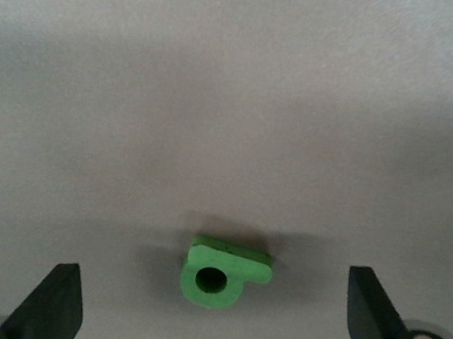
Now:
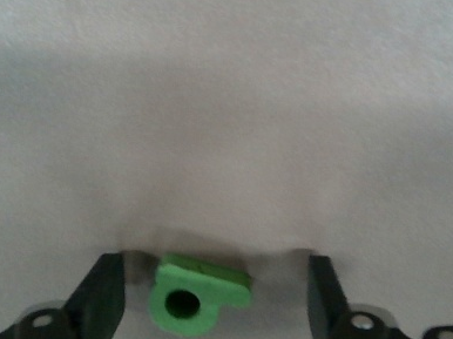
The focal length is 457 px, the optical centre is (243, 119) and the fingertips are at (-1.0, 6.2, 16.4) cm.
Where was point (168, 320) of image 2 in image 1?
[198, 294]
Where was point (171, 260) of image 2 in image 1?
[202, 241]
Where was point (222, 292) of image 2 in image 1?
[246, 270]
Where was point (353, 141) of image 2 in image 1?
[366, 138]
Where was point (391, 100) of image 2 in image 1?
[401, 102]
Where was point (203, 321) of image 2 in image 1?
[229, 295]
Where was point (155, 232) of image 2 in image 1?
[184, 215]
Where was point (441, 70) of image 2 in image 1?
[447, 78]
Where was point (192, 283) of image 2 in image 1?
[220, 262]
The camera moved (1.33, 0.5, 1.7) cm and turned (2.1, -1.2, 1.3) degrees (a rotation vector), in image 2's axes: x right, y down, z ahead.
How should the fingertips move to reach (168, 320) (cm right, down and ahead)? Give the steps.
Same point in image 1: (198, 294)
Lens distortion: small
Corrected for the turn = (198, 294) rotated by (-2.1, 1.2, -1.3) degrees = (211, 314)
Disparity in x = 211 - 168 = 43 px
Pixels from centre = 211 - 243 = -32 px
Depth = (focal length * move right - pixels from centre * move ahead) / disparity = (457 * 1.33 - (-32) * 1.7) / 43 = (607.81 - (-54.4)) / 43 = 662.21 / 43 = 15.4 cm
Right of the camera = (x - centre x) * depth / focal length = (168 - 243) * 15.4 / 457 = -2.5 cm
Down from the camera = (y - centre y) * depth / focal length = (320 - 119) * 15.4 / 457 = 6.8 cm
From the fingertips = (right, down, depth) - fingertips = (-2.5, 6.8, 15.4) - (-1.0, 6.2, 16.4) = (-1.5, 0.6, -1.0) cm
Would the fingertips close on that exact spot? yes
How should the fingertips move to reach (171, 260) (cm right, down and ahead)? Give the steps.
Same point in image 1: (202, 241)
Lens distortion: small
Corrected for the turn = (202, 241) rotated by (-2.1, 1.2, -1.3) degrees = (214, 260)
Disparity in x = 214 - 171 = 43 px
Pixels from centre = 214 - 243 = -29 px
Depth = (focal length * move right - pixels from centre * move ahead) / disparity = (457 * 1.33 - (-29) * 1.7) / 43 = (607.81 - (-49.3)) / 43 = 657.11 / 43 = 15.3 cm
Right of the camera = (x - centre x) * depth / focal length = (171 - 243) * 15.3 / 457 = -2.4 cm
Down from the camera = (y - centre y) * depth / focal length = (260 - 119) * 15.3 / 457 = 4.7 cm
From the fingertips = (right, down, depth) - fingertips = (-2.4, 4.7, 15.3) - (-1.0, 6.2, 16.4) = (-1.4, -1.5, -1.1) cm
Would the fingertips close on that exact spot? maybe
